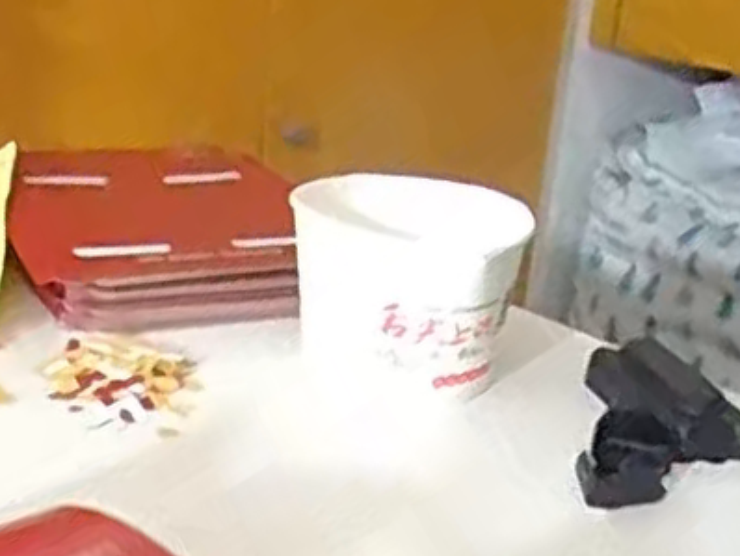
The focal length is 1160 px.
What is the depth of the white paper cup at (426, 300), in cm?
60.3
